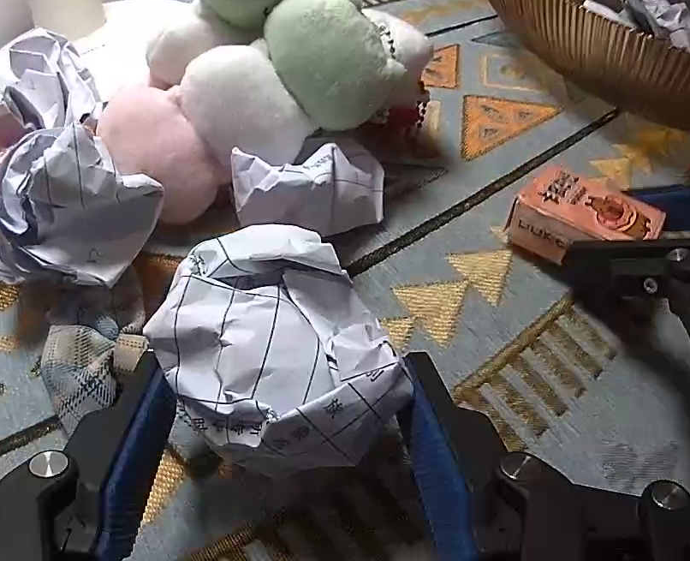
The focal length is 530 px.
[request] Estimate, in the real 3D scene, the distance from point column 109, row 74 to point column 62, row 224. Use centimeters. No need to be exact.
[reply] 14 centimetres
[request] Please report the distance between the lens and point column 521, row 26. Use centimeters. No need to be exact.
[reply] 25 centimetres
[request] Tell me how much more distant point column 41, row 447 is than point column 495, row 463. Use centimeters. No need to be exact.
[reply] 5 centimetres
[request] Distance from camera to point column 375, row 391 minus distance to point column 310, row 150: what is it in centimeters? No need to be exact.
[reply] -8 centimetres
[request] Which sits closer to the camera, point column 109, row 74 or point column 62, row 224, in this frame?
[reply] Point column 62, row 224
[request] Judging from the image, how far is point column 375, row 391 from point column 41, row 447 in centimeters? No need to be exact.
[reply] 11 centimetres
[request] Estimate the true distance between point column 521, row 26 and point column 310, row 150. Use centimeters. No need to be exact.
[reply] 15 centimetres
